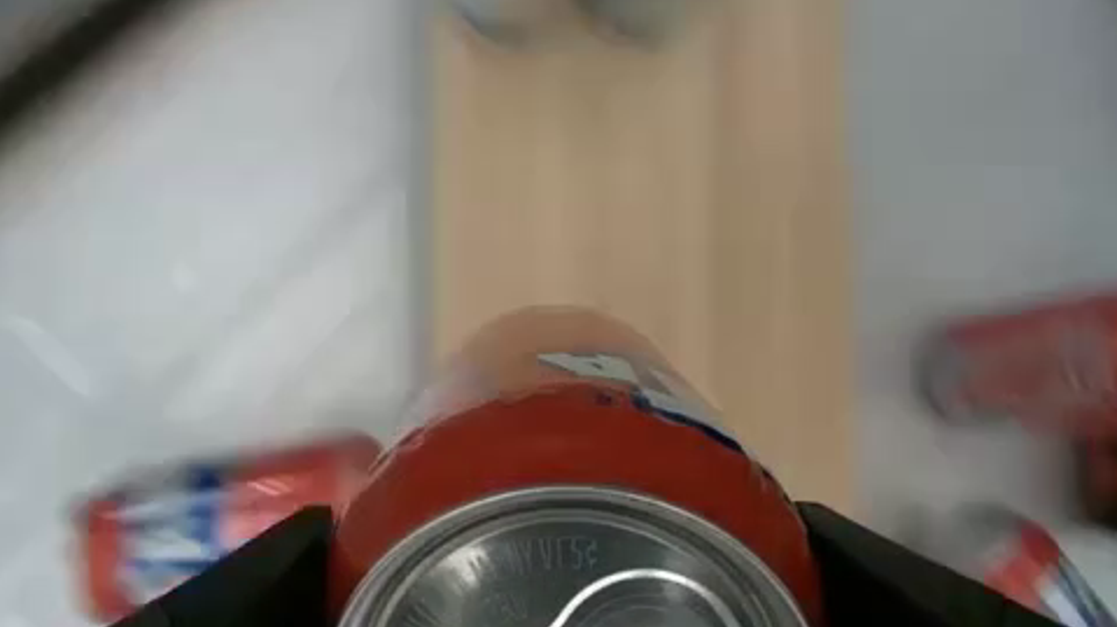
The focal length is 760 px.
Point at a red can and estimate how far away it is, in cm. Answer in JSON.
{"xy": [1076, 364], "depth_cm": 31.7}
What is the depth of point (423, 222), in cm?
36.4
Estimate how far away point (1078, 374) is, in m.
0.32
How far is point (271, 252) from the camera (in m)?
0.35
